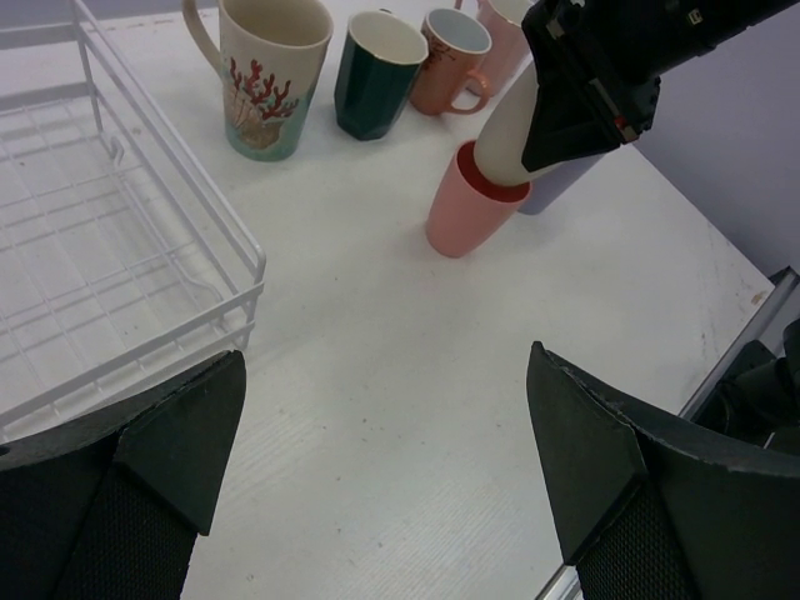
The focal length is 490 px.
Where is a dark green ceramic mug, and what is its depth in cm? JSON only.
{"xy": [384, 55], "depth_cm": 48.8}
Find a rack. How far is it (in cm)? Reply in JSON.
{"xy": [131, 268], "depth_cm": 39.4}
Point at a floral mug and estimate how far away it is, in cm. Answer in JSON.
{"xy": [268, 61], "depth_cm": 39.1}
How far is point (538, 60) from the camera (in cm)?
29.3
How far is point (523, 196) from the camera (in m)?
0.432
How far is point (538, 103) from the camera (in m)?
0.322
